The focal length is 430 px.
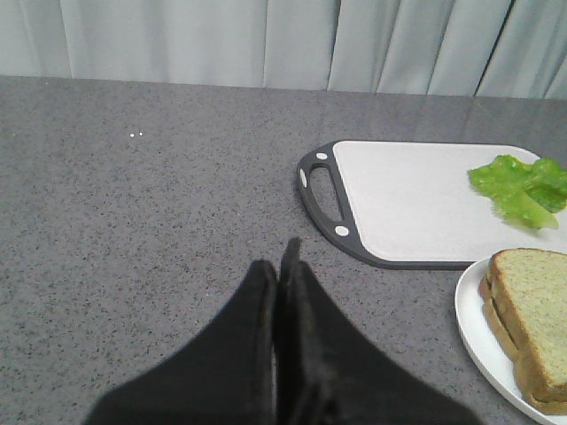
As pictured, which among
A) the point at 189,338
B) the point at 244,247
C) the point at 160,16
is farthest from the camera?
the point at 160,16

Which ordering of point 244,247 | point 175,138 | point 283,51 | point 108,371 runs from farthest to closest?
point 283,51 → point 175,138 → point 244,247 → point 108,371

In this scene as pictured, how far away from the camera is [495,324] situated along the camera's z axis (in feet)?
1.23

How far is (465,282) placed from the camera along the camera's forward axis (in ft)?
1.35

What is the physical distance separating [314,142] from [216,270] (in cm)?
27.6

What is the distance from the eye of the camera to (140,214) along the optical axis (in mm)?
471

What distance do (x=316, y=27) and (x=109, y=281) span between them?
51.0cm

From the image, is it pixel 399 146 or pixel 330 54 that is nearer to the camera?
pixel 399 146

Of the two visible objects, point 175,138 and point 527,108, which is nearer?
point 175,138

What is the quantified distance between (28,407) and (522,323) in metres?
0.37

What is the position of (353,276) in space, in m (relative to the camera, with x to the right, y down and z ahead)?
(0.067, 0.082, 0.425)

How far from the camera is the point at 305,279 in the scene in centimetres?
10.9

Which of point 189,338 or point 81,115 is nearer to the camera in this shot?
point 189,338

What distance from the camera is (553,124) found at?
2.426ft

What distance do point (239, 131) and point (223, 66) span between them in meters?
0.16

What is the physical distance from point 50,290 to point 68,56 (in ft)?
1.51

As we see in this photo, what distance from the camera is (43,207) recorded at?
46.7 cm

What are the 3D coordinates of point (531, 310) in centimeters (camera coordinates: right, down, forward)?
(20.1, 9.6, 35.6)

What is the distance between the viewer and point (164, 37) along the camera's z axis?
694 mm

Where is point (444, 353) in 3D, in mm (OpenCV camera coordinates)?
(133, 134, 365)

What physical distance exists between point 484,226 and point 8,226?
1.662ft

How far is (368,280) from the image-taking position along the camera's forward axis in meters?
0.42

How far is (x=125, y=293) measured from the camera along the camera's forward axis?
387 millimetres
